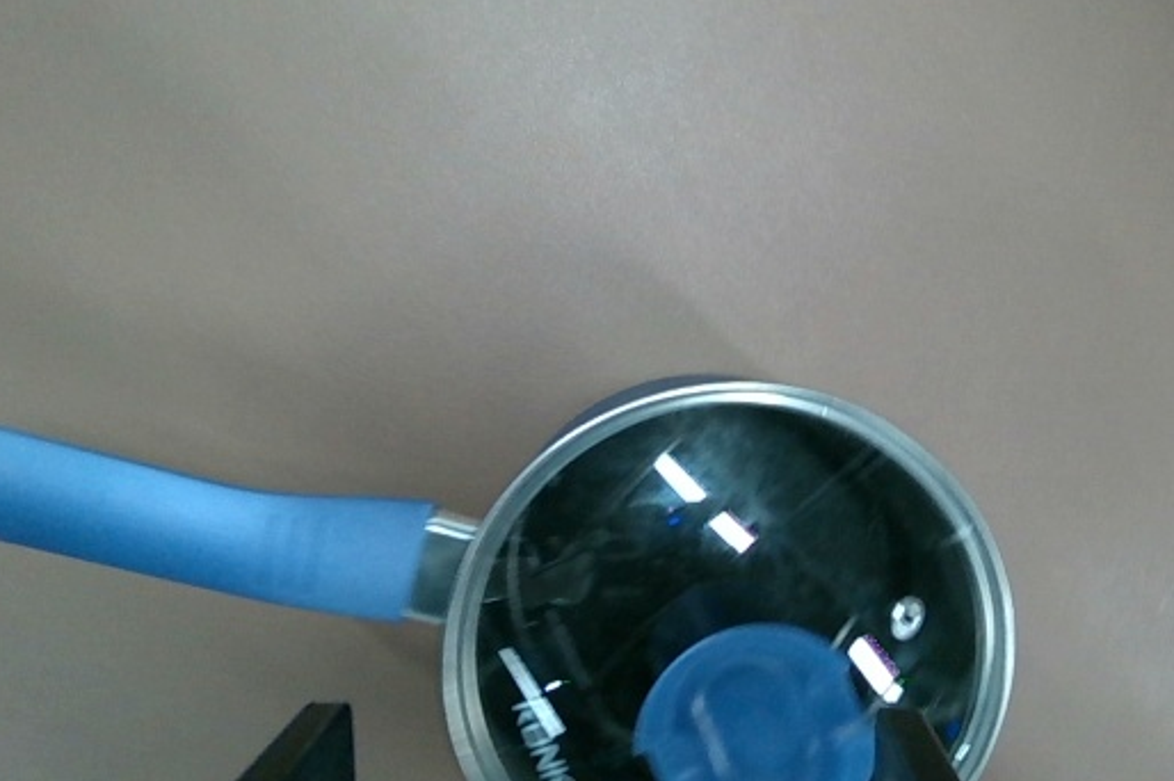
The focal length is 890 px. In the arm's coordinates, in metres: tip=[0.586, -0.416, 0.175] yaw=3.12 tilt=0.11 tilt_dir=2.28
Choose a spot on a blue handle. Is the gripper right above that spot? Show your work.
Blue handle: pixel (343, 556)
Spot straight below the gripper: (615, 519)
Gap right in the picture ≈ -0.079 m
Gap up in the picture ≈ -0.001 m
Picture right, in the arm's axes = (cos(yaw), sin(yaw)) = (cos(3.12), sin(3.12)) = (-1.000, 0.022)
Picture up, in the arm's axes = (-sin(yaw), cos(yaw)) = (-0.022, -1.000)
Move = gap right × picture right + gap up × picture up = -0.079 × (-1.000, 0.022) + (-0.001) × (-0.022, -1.000) = (0.079, -0.001) m
Target = tip + move = (0.586, -0.416) + (0.079, -0.001) = (0.665, -0.417) m
Distance to move = √(0.079² + (-0.001)²) = 0.079 m
Lined up (within 0.02 m)? 0.079 ≥ 0.02, so no
